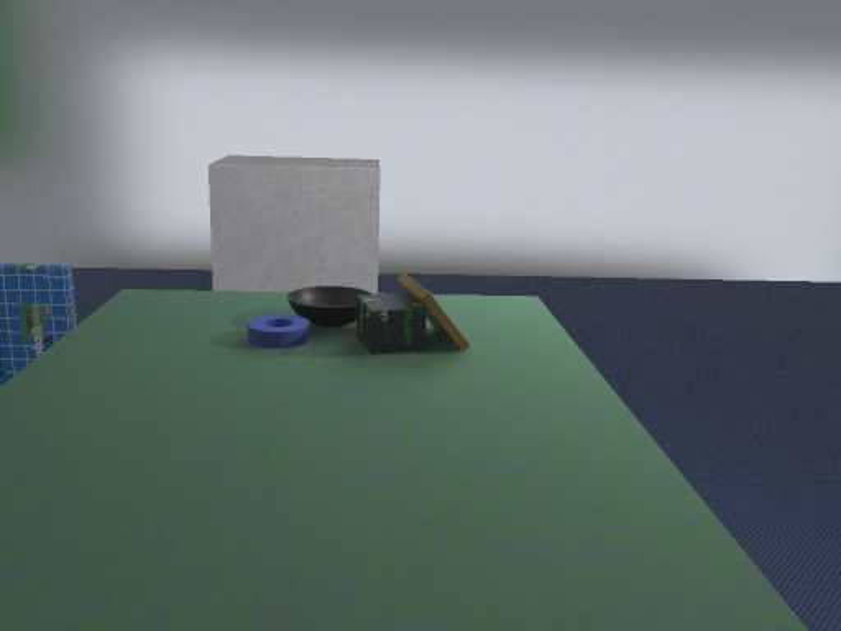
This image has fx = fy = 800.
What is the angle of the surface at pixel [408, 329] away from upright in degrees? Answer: 0
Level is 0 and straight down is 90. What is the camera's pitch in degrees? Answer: 16
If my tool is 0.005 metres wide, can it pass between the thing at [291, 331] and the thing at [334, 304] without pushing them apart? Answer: Yes
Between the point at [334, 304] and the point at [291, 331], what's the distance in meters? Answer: 0.146
